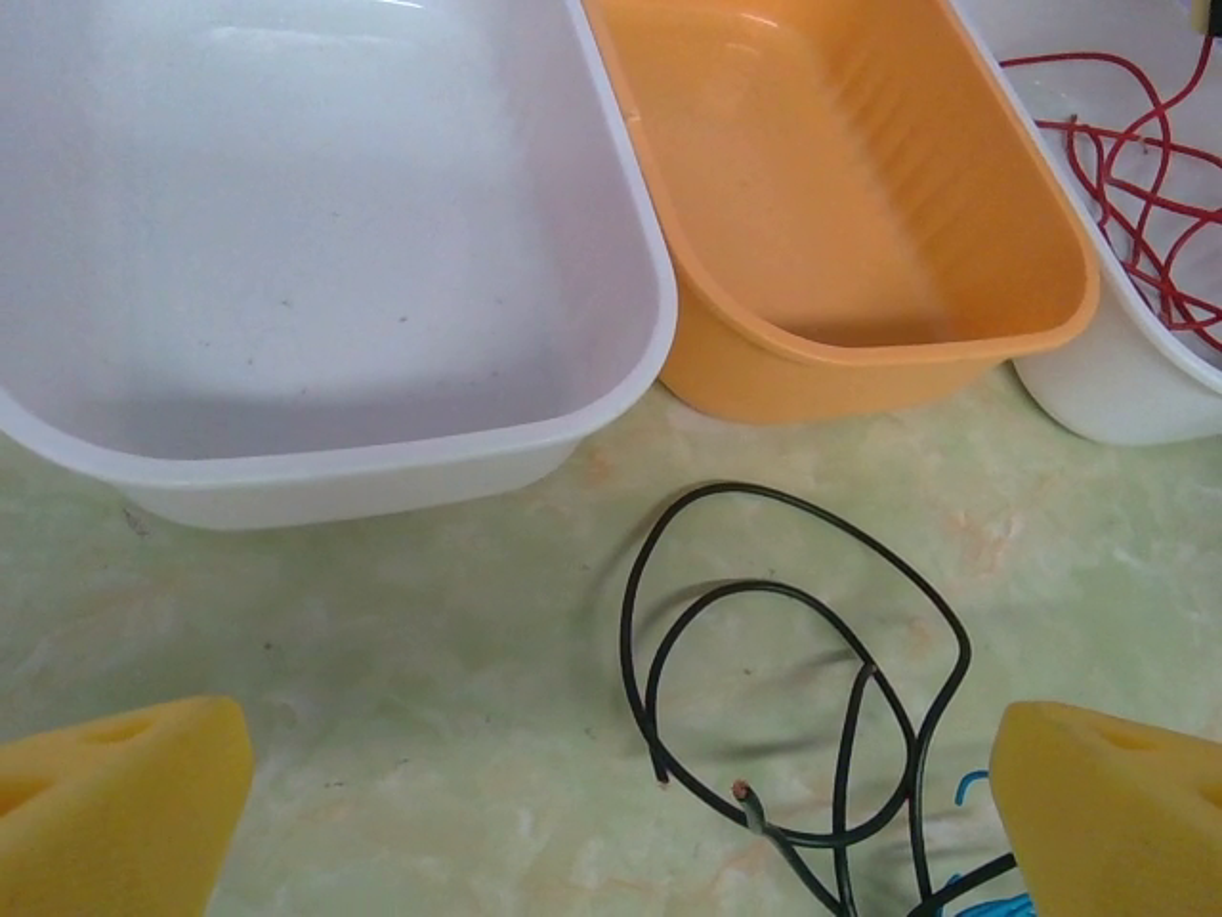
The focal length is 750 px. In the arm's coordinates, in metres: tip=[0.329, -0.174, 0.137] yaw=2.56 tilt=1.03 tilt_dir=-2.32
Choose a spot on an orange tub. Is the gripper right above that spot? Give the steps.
Orange tub: pixel (841, 363)
Going straight down, the gripper lands at: (492, 779)
Error right in the picture ≈ 0.076 m
Error up in the picture ≈ 0.103 m
Picture right, in the arm's axes = (cos(yaw), sin(yaw)) = (cos(2.56), sin(2.56)) = (-0.836, 0.549)
Picture up, in the arm's axes = (-sin(yaw), cos(yaw)) = (-0.549, -0.836)
Move = error right × picture right + error up × picture up = 0.076 × (-0.836, 0.549) + 0.103 × (-0.549, -0.836) = (-0.120, -0.044) m
New position = tip + move = (0.329, -0.174) + (-0.120, -0.044) = (0.209, -0.218) m
Distance to move = √((-0.120)² + (-0.044)²) = 0.128 m
Lined up (within 0.02 m)? 0.128 ≥ 0.02, so no
